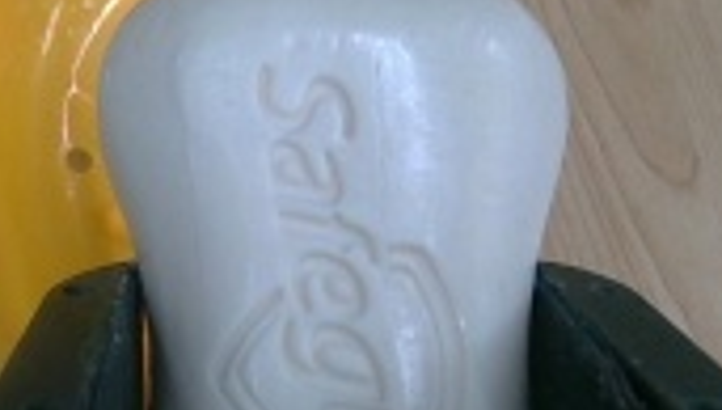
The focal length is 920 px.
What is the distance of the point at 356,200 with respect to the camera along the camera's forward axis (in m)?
0.075

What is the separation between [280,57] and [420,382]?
2.9cm

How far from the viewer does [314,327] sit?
74 mm

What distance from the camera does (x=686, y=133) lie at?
21.3 cm

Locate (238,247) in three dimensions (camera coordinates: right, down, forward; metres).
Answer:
(-0.010, 0.004, 0.075)

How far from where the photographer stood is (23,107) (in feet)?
0.498

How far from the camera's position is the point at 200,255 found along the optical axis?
7.6 centimetres

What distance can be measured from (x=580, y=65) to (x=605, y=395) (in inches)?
5.60

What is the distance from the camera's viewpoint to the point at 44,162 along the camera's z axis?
15.1 cm

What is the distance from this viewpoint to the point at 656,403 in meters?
0.071

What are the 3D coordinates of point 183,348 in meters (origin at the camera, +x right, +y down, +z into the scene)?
(-0.015, 0.012, 0.077)

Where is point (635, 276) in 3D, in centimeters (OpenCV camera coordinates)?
(5.8, 1.6, 20.3)

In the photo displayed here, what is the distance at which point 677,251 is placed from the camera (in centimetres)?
20.7

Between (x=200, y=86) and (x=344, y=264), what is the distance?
0.74 inches

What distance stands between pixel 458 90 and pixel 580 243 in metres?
0.130

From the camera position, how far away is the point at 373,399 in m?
0.074
